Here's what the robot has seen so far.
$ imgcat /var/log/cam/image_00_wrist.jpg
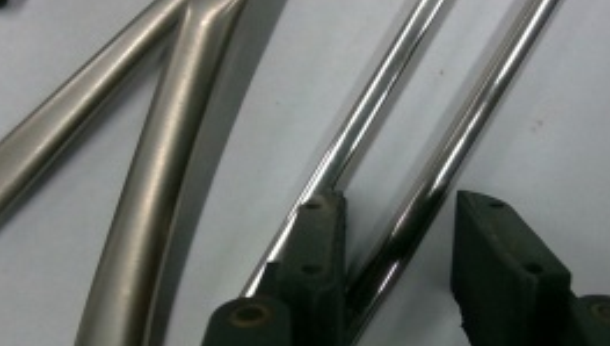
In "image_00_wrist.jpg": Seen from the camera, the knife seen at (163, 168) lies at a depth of 10.7 centimetres.
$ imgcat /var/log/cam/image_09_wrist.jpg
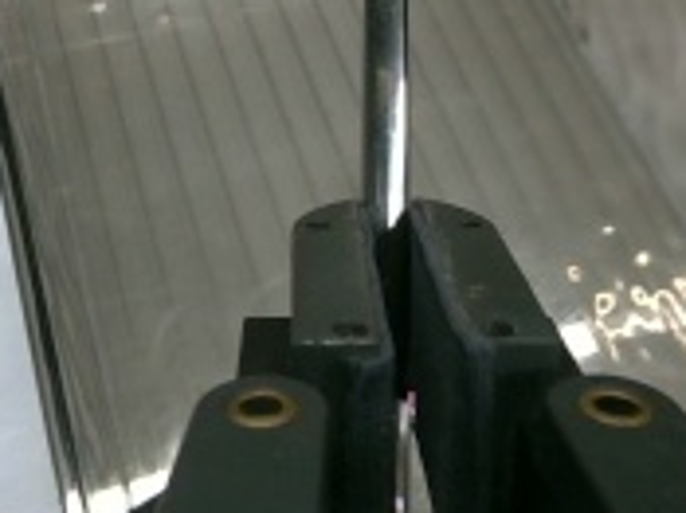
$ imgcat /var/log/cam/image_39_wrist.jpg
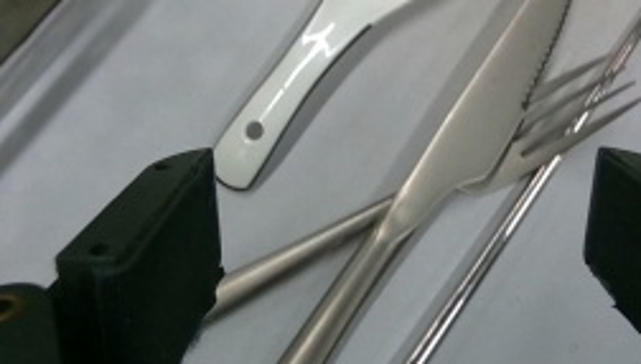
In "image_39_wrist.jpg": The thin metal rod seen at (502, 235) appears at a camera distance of 17.7 centimetres.
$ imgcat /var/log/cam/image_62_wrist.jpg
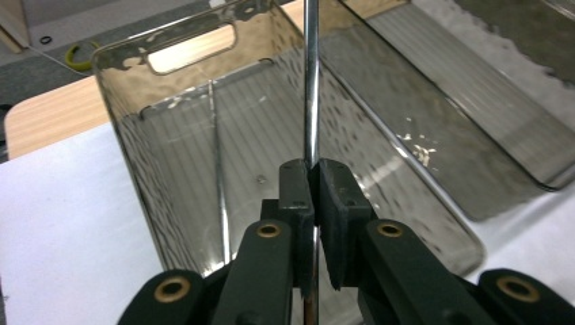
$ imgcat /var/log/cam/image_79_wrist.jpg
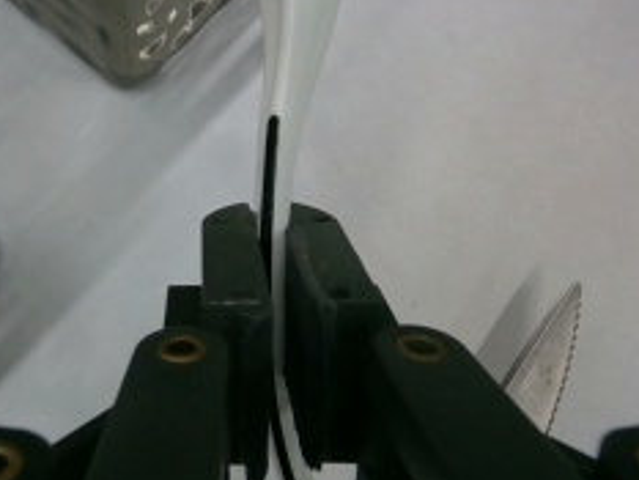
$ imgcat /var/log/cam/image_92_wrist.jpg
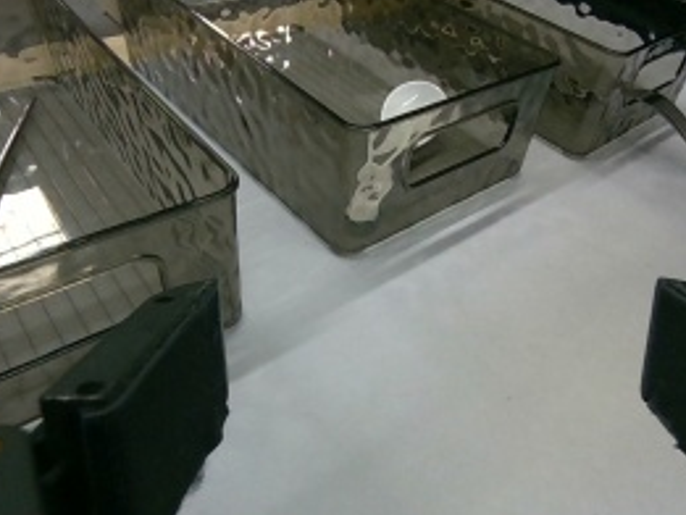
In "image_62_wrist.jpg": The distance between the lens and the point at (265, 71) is 31.2 centimetres.
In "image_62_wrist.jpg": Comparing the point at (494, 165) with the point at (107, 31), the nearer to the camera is the point at (494, 165).
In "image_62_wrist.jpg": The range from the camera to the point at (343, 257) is 7.5 centimetres.
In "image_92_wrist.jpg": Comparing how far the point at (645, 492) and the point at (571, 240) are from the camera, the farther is the point at (571, 240).
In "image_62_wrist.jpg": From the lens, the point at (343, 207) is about 7.5 centimetres away.
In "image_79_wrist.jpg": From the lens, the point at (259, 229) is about 9.5 centimetres away.
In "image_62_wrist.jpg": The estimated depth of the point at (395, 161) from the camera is 19.0 centimetres.
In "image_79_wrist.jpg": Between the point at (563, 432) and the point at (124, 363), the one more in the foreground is the point at (124, 363).
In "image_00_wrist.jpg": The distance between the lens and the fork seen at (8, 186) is 11.8 centimetres.
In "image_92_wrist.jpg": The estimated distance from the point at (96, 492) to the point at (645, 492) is 21.5 centimetres.
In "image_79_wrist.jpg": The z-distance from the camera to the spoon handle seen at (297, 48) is 8.7 centimetres.
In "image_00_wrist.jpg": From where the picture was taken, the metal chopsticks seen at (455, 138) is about 10.5 centimetres away.
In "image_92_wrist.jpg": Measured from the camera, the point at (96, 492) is 6.5 centimetres away.
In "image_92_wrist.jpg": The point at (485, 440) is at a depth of 22.3 centimetres.
